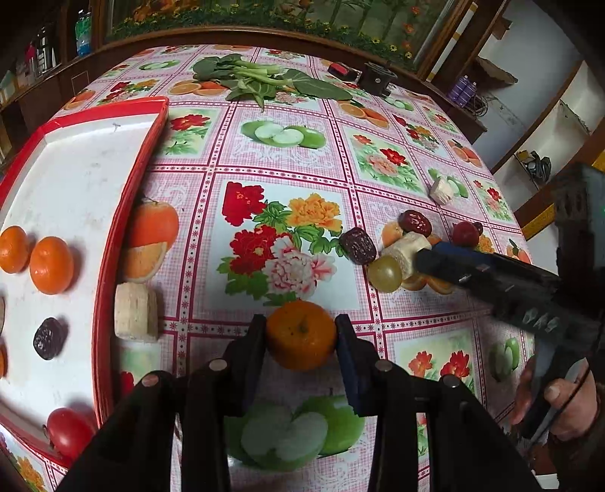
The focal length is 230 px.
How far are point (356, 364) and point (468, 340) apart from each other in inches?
6.33

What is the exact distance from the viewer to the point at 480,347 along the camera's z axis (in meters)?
0.162

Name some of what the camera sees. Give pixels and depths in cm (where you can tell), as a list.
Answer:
- green grape (384, 273): 14.3 cm
- sugarcane chunk (135, 312): 9.0 cm
- red-rimmed white tray (76, 181)
- dark date (48, 338)
- red cherry tomato (465, 233): 19.3 cm
- mandarin (301, 333): 9.9 cm

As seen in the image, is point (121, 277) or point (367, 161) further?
point (367, 161)

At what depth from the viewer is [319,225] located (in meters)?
0.169

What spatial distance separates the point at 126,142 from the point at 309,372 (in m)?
0.250

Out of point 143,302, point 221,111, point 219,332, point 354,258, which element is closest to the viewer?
point 143,302

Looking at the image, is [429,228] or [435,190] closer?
[429,228]

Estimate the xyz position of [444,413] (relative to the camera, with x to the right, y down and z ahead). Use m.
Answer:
(0.045, 0.047, 0.050)

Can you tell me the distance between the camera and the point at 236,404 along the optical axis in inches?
2.47

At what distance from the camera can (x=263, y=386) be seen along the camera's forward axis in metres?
0.112

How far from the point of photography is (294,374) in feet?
0.392

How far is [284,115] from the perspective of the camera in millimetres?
228

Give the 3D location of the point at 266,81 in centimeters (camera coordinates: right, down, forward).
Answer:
(-4.6, -24.5, 24.7)

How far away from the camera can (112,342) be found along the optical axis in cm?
9.6

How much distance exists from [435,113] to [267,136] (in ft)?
1.556

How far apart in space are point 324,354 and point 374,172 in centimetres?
19.2

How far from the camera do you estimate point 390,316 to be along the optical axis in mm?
152
